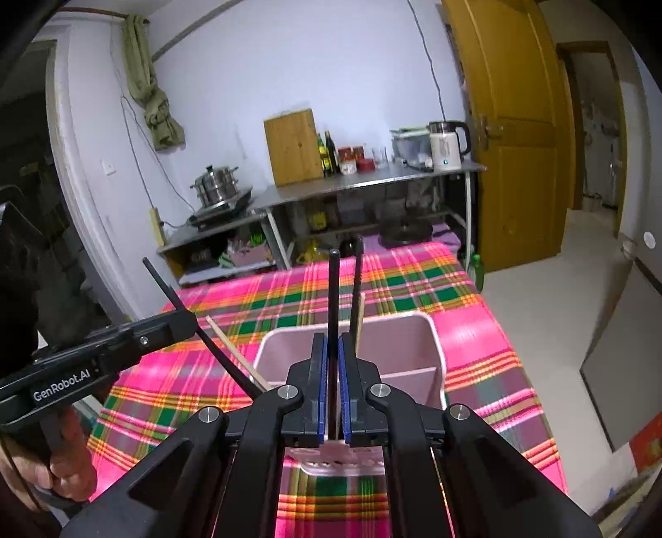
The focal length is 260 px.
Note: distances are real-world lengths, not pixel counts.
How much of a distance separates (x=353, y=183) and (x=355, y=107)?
594mm

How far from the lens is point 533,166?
102.9 cm

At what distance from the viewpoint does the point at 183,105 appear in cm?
121.6

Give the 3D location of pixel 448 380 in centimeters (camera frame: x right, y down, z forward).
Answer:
(15.0, 12.8, 27.8)

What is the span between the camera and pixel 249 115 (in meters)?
1.310

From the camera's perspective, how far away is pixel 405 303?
1.375 ft

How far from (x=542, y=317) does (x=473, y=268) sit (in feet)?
1.699

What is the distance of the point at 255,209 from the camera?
118.8cm

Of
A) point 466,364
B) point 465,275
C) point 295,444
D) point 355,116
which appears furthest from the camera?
point 355,116

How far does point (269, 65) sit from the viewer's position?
3.694ft

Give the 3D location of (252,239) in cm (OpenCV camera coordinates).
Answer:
(-40.9, -20.3, 129.9)

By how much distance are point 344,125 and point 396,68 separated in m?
0.523

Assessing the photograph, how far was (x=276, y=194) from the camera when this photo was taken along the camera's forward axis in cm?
131.3

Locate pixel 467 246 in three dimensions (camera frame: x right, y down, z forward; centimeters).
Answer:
(76.7, -17.8, 126.0)

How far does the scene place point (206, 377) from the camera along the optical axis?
37.3 cm

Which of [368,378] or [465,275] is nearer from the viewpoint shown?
[368,378]

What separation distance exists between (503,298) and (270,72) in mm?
1946

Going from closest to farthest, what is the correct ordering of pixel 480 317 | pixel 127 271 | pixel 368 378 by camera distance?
pixel 368 378, pixel 480 317, pixel 127 271

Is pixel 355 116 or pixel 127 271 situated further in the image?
pixel 355 116

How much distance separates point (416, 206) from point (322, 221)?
0.588 meters

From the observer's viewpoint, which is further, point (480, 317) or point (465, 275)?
point (465, 275)

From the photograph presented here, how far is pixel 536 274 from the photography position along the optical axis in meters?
1.284

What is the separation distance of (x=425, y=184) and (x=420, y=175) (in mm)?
364
